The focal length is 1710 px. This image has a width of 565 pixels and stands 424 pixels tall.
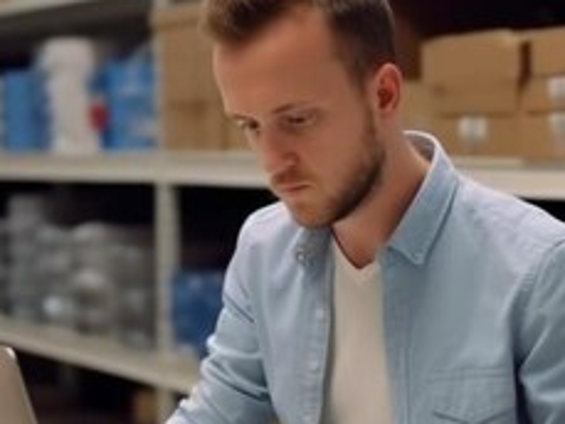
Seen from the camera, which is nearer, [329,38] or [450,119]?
[329,38]

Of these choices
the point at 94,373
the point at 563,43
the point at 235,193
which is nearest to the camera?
the point at 563,43

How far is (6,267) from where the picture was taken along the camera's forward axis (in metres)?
5.04

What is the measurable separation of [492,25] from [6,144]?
1883 mm

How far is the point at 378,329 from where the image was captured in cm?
211

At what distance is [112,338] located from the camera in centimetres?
441

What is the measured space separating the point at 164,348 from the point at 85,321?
543 millimetres

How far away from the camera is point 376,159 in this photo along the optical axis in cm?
206

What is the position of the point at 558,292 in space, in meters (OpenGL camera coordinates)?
(0.31, -0.09, -1.95)

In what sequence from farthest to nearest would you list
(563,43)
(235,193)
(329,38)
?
(235,193) → (563,43) → (329,38)

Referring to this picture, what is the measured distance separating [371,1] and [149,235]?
249 cm

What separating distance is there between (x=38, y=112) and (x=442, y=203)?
282 centimetres

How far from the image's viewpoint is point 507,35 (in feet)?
9.78

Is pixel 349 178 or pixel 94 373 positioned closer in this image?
pixel 349 178

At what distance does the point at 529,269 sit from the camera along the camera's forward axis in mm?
1969

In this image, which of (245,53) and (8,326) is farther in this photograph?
(8,326)

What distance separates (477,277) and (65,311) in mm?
2732

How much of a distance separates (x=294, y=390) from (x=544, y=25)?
1650mm

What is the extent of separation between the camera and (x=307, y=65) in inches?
79.0

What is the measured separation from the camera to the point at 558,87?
287cm

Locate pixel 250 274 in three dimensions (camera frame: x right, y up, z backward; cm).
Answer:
(-4, -8, -228)

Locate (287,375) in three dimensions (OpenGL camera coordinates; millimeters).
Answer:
(6, -209, -2178)

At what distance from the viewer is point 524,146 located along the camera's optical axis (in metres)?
2.92
